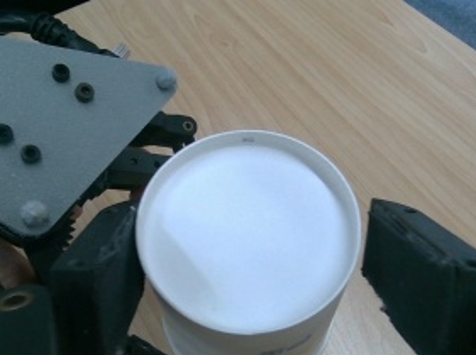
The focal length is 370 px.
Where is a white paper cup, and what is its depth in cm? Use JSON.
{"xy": [249, 217], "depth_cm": 8.8}
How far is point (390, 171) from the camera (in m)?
0.30
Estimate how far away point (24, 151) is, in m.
0.08
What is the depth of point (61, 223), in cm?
13.8
